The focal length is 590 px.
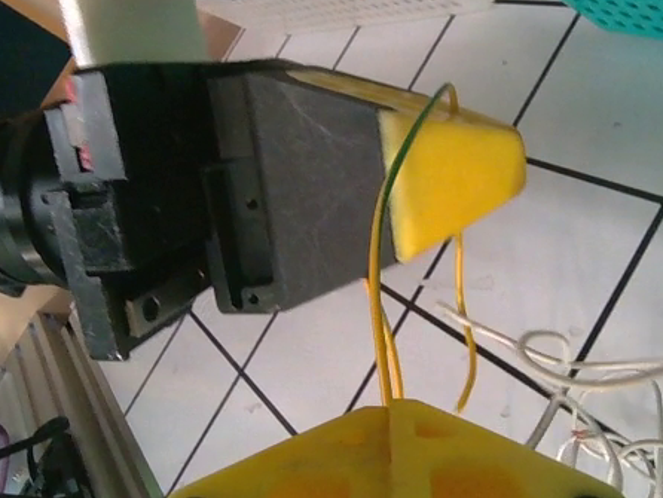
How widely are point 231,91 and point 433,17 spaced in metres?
0.32

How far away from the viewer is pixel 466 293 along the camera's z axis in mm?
304

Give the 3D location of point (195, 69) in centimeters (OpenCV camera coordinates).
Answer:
(-3.3, -4.4, 14.4)

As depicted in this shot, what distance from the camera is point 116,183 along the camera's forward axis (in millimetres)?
126

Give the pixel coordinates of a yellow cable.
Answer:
[376, 287]

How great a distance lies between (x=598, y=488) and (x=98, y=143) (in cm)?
11.0

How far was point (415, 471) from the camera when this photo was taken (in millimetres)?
69

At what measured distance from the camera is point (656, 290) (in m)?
0.24

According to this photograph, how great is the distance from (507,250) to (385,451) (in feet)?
0.78

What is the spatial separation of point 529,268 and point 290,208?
7.14 inches

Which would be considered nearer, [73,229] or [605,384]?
[73,229]

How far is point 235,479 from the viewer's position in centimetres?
7.0

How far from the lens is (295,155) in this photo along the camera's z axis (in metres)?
0.14

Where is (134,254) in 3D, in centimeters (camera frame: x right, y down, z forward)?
(-4.2, 0.1, 13.0)

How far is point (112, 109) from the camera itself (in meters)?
0.12

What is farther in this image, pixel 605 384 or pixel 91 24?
pixel 605 384

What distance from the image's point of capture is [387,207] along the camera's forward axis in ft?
0.42

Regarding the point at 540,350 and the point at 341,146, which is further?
the point at 540,350
